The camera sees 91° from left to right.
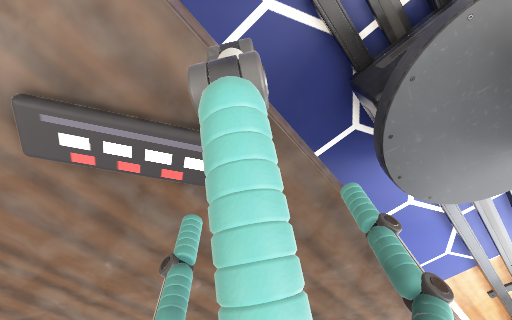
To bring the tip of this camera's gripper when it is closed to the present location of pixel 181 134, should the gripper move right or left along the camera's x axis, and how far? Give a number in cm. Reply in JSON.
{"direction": "left", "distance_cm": 6.4}

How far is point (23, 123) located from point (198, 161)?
0.132 metres

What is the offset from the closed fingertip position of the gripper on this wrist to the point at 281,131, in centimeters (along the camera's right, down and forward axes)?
(1.9, -3.1, 4.6)

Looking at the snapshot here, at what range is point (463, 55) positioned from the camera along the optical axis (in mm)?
394

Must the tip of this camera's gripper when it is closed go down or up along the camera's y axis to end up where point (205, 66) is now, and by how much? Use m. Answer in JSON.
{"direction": "up", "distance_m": 0.027}

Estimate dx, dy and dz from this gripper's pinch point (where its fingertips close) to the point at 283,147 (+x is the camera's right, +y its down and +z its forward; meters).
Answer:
(0.022, -0.017, 0.054)

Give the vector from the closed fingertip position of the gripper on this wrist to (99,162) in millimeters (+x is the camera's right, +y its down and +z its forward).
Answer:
(-136, -3, 34)

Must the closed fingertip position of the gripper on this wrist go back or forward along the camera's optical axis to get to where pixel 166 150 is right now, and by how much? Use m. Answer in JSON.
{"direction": "forward", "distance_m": 0.033}

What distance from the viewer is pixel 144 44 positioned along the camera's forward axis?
0.179 metres

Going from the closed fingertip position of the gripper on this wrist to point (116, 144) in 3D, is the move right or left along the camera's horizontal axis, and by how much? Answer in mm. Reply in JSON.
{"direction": "left", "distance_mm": 117}

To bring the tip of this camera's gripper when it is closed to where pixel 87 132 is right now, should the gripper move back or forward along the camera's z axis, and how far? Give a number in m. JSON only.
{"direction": "forward", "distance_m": 0.020}

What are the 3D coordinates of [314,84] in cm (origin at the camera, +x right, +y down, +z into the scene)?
(15.0, -19.3, 63.9)

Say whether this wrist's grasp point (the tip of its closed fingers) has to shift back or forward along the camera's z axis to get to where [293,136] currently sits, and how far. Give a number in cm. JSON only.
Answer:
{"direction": "forward", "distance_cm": 6.4}

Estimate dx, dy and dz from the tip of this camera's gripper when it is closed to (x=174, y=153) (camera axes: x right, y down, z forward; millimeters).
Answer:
(-72, -11, 34)

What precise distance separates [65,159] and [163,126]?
0.088 metres

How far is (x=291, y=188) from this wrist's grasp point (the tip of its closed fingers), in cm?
8.9

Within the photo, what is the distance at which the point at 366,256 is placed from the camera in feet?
1.055

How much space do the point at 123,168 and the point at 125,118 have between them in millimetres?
46

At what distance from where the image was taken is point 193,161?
0.216 metres

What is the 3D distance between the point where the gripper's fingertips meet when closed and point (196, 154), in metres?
0.066
